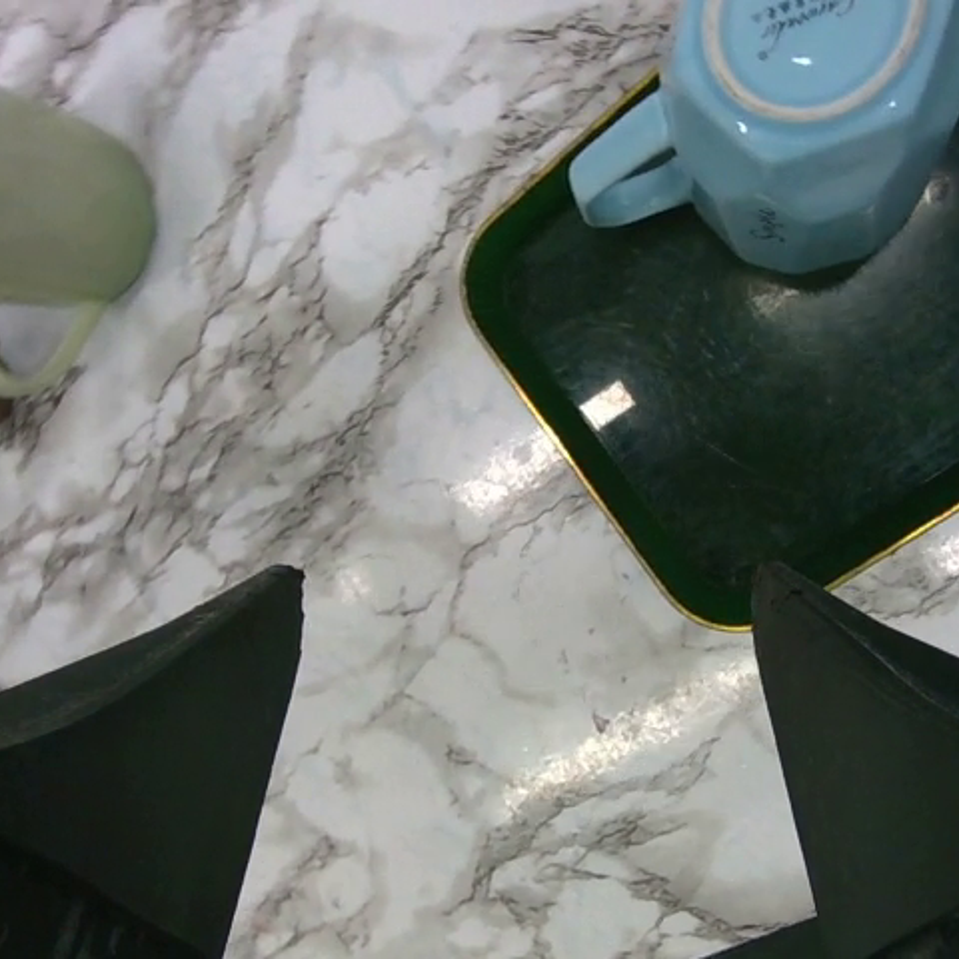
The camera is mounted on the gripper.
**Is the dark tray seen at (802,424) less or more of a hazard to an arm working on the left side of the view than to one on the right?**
less

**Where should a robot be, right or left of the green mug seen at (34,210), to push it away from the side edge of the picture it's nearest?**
left

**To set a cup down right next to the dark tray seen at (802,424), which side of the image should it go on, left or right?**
right

